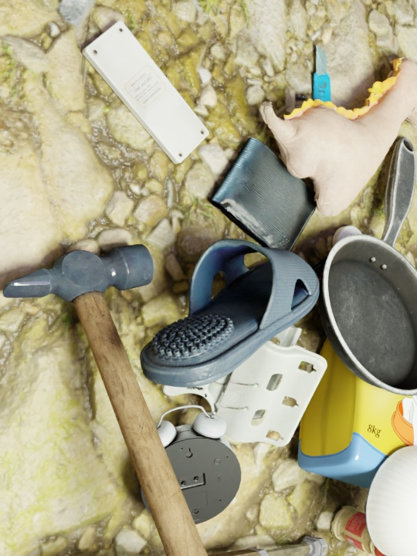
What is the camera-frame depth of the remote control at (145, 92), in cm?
69.1
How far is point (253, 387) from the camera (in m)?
0.659
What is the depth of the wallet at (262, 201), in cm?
77.0
